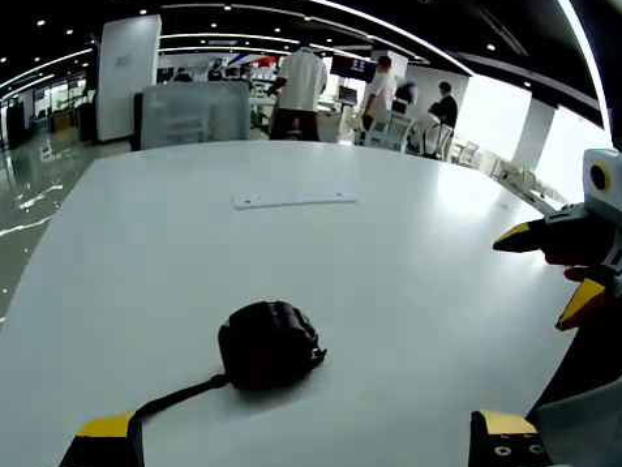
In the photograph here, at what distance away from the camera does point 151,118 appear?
1.02 metres

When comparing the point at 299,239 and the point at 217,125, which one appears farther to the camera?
the point at 217,125

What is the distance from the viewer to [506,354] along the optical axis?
0.30 m

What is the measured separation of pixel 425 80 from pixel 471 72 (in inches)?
47.18

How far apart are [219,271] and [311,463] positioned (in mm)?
267

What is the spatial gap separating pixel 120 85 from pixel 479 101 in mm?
6612

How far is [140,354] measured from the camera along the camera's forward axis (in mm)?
237

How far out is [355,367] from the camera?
266mm

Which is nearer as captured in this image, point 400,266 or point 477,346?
point 477,346

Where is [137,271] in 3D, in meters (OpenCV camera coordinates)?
(-0.249, 0.045, 0.339)

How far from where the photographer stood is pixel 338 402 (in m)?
0.23

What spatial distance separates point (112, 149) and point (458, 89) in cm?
644.0

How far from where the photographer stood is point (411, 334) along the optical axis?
0.31 metres

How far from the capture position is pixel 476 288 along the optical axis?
41.5 centimetres

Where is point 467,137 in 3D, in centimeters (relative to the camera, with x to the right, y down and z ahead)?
(295.4, -198.1, 452.9)

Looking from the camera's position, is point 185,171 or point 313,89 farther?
point 313,89

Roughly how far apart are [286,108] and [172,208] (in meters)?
2.33

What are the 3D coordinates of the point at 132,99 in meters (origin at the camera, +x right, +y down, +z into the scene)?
(-3.172, -2.570, 3.824)

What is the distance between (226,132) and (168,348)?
1.11m

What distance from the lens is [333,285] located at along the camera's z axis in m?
0.37

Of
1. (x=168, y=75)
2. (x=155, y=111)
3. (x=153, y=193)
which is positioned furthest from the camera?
(x=168, y=75)

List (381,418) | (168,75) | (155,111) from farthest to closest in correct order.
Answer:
1. (168,75)
2. (155,111)
3. (381,418)

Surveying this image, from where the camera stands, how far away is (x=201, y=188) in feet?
1.91
